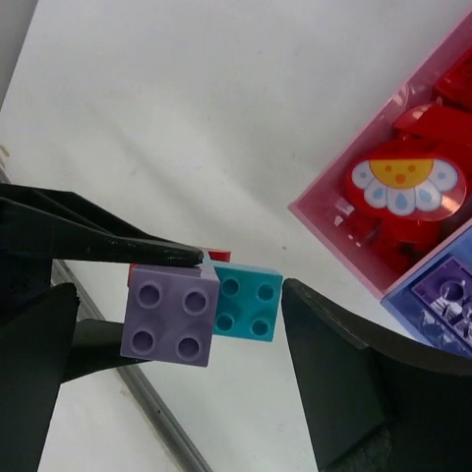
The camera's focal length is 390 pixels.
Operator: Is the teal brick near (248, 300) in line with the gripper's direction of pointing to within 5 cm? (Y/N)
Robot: Y.
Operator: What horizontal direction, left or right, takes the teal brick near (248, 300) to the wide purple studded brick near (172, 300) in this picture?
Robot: left
